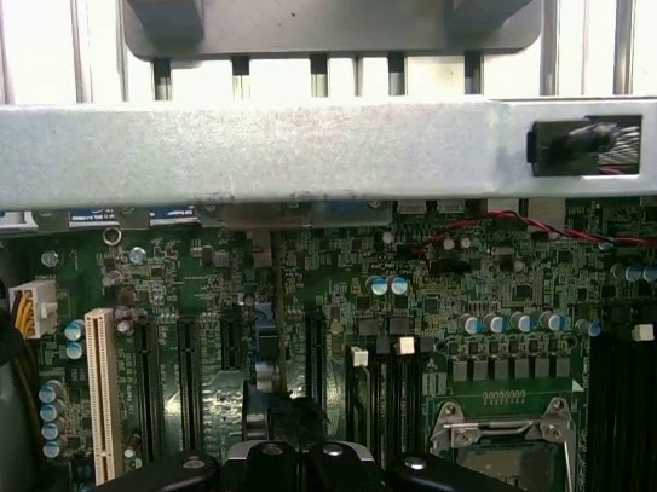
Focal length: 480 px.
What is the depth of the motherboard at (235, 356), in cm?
23.8
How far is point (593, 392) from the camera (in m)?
0.238
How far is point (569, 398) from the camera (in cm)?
23.9
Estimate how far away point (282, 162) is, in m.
0.077
